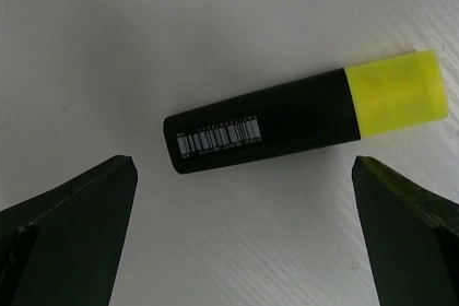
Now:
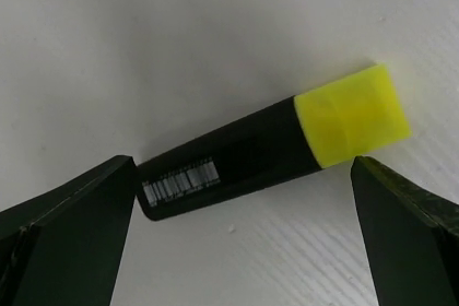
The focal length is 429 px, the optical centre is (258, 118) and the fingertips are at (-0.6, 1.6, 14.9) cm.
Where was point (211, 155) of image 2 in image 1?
[256, 114]
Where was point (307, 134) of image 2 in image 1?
[356, 106]
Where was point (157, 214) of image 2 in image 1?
[187, 167]
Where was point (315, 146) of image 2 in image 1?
[361, 118]
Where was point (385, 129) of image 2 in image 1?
[427, 109]
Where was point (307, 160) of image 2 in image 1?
[352, 128]
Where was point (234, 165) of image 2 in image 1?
[278, 126]
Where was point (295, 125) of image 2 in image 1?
[346, 95]
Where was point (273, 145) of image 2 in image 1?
[320, 111]
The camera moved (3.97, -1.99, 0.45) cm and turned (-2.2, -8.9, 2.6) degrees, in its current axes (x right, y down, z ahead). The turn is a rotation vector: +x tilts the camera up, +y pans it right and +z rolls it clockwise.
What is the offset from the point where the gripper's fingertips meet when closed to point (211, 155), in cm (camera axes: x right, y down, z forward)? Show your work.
Match in image 1: (256, 114)
Lens distortion: small
Corrected for the turn = (256, 114) rotated by (2.2, 8.9, -2.6) degrees = (323, 96)
Parallax in x = 323 − 211 = 112 px
Pixels from centre = 323 − 258 = 65 px
Depth = (focal length × move right − pixels from centre × move ahead) / parallax = (429 × 3.97 − 65 × 0.45) / 112 = (1703.13 − 29.25) / 112 = 1673.88 / 112 = 14.9 cm
Right of the camera = (x − centre x) × depth / focal length = (211 − 258) × 14.9 / 429 = -1.6 cm
Down from the camera = (y − centre y) × depth / focal length = (155 − 118) × 14.9 / 429 = 1.3 cm
Offset = (right, down, depth) − fingertips = (-1.6, 1.3, 14.9) − (-0.6, 1.6, 14.9) = (-1.0, -0.3, 0.0) cm
Between the fingers? yes
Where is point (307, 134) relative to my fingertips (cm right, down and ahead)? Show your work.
Match in image 1: (356, 106)
Lens distortion: small
Corrected for the turn = (356, 106) rotated by (2.2, 8.9, -2.6) degrees = (428, 82)
Parallax in x = 428 − 307 = 121 px
Pixels from centre = 428 − 258 = 170 px
Depth = (focal length × move right − pixels from centre × move ahead) / parallax = (429 × 3.97 − 170 × 0.45) / 121 = (1703.13 − 76.5) / 121 = 1626.63 / 121 = 13.4 cm
Right of the camera = (x − centre x) × depth / focal length = (307 − 258) × 13.4 / 429 = 1.5 cm
Down from the camera = (y − centre y) × depth / focal length = (134 − 118) × 13.4 / 429 = 0.5 cm
Offset = (right, down, depth) − fingertips = (1.5, 0.5, 13.4) − (-0.6, 1.6, 14.9) = (2.1, -1.1, -1.5) cm
Between the fingers? no
